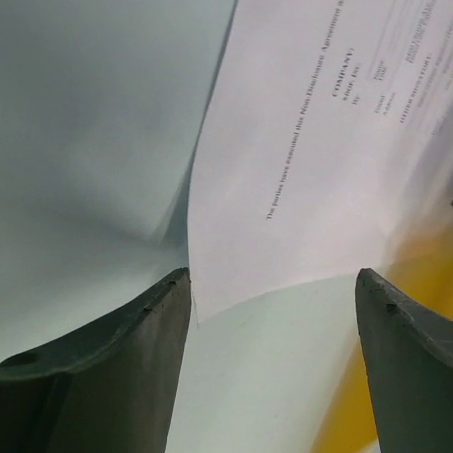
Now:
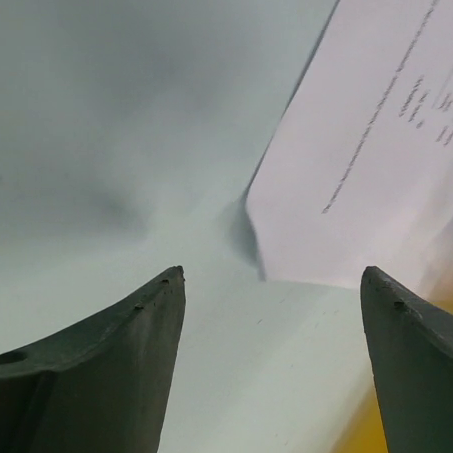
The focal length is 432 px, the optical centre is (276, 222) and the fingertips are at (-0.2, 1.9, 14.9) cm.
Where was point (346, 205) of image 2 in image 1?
[292, 204]
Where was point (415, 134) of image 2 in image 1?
[353, 111]
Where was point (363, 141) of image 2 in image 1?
[297, 134]
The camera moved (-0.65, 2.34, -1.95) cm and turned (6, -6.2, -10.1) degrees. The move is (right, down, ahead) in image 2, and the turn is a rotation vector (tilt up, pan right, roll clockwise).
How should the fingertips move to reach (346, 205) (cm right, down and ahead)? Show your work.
In image 1: (292, 204)
Lens distortion: small
With the camera's turn undone = (292, 204) rotated by (-6, 6.2, 10.1) degrees = (338, 256)
Parallax in y = 256 − 205 = 51 px
Pixels from centre = 256 − 222 = 34 px
Depth = (focal length × move down − pixels from centre × move ahead) / parallax = (432 × 2.34 − 34 × (-1.95)) / 51 = (1010.88 − (-66.3)) / 51 = 1077.18 / 51 = 21.1 cm
Right of the camera = (x − centre x) × depth / focal length = (346 − 276) × 21.1 / 432 = 3.4 cm
Down from the camera = (y − centre y) × depth / focal length = (205 − 222) × 21.1 / 432 = -0.8 cm
From the fingertips = (right, down, depth) − fingertips = (3.4, -0.8, 21.1) − (-0.2, 1.9, 14.9) = (3.6, -2.7, 6.2) cm
Is that point where the fingertips would close? no
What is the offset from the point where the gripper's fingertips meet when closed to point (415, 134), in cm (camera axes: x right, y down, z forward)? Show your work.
In image 1: (353, 111)
Lens distortion: small
With the camera's turn undone = (353, 111) rotated by (-6, 6.2, 10.1) degrees = (415, 175)
Parallax in y = 175 − 134 = 41 px
Pixels from centre = 175 − 222 = -47 px
Depth = (focal length × move down − pixels from centre × move ahead) / parallax = (432 × 2.34 − (-47) × (-1.95)) / 41 = (1010.88 − 91.65) / 41 = 919.23 / 41 = 22.4 cm
Right of the camera = (x − centre x) × depth / focal length = (415 − 276) × 22.4 / 432 = 7.2 cm
Down from the camera = (y − centre y) × depth / focal length = (134 − 222) × 22.4 / 432 = -4.6 cm
From the fingertips = (right, down, depth) − fingertips = (7.2, -4.6, 22.4) − (-0.2, 1.9, 14.9) = (7.4, -6.5, 7.5) cm
Is that point where the fingertips would close? no
